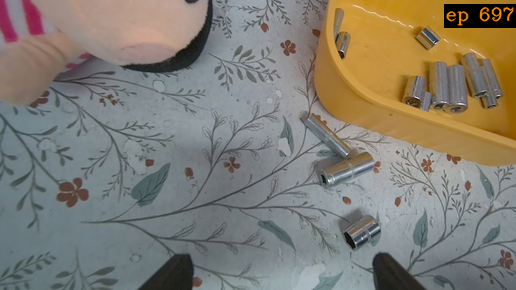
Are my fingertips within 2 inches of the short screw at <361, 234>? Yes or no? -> No
